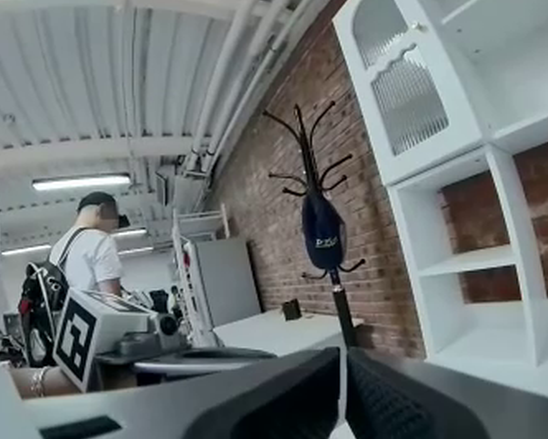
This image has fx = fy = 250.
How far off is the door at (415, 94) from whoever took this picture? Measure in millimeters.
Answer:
503 mm
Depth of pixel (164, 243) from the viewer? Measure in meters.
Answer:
5.487 m
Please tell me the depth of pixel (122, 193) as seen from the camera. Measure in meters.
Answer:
4.581 m
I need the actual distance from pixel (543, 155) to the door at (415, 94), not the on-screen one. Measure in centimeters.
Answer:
42.4 cm
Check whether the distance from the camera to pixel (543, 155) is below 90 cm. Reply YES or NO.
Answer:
YES
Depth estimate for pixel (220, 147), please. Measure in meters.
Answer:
2.845 m
